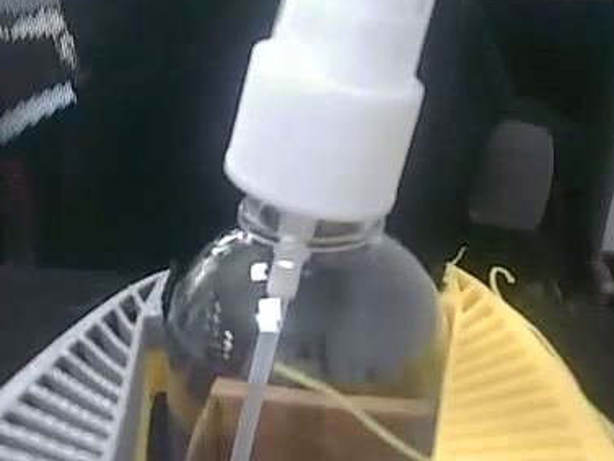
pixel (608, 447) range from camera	9.0 centimetres
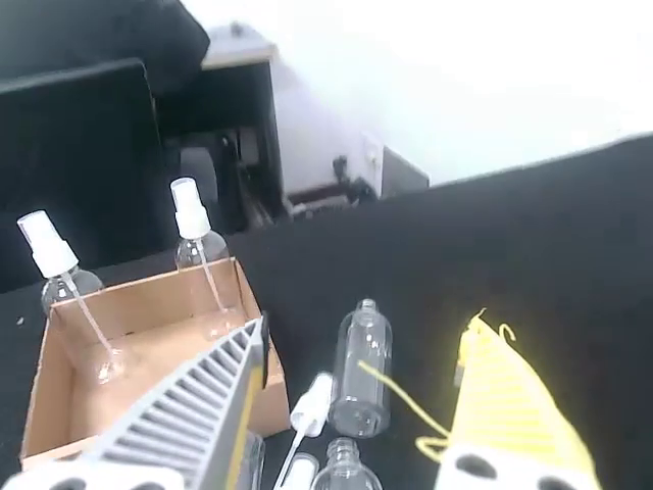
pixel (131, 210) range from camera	68.7 centimetres
